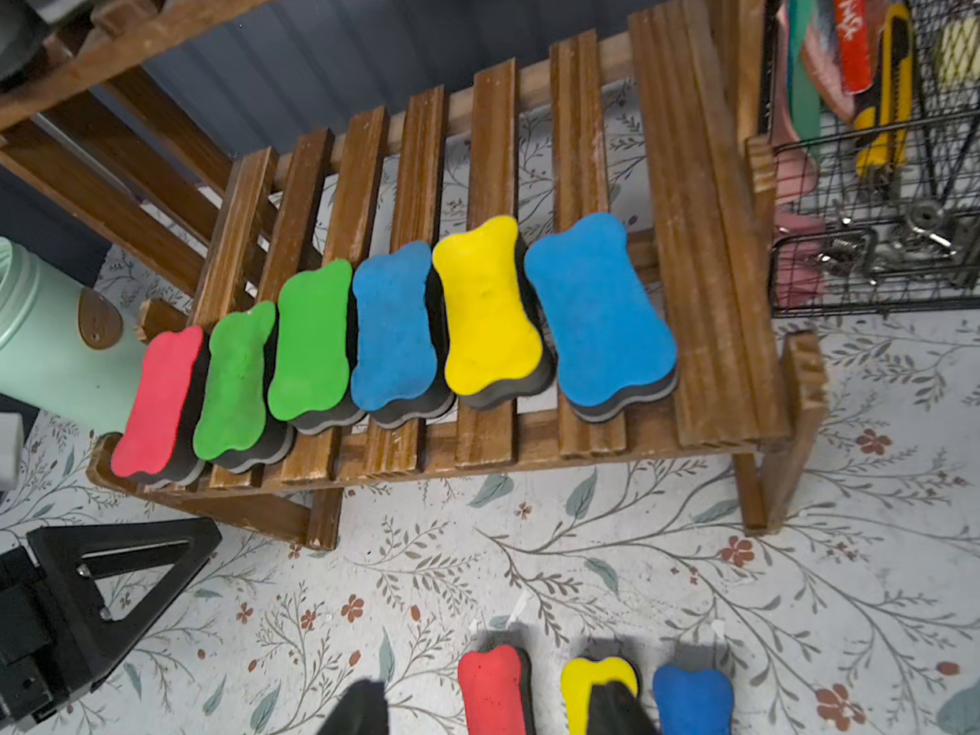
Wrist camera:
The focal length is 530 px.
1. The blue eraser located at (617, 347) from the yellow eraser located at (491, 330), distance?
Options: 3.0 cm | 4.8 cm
4.8 cm
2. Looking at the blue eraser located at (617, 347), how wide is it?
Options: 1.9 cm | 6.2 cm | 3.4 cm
3.4 cm
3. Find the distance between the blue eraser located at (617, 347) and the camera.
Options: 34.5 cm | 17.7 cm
17.7 cm
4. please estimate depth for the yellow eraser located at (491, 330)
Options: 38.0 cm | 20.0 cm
20.0 cm
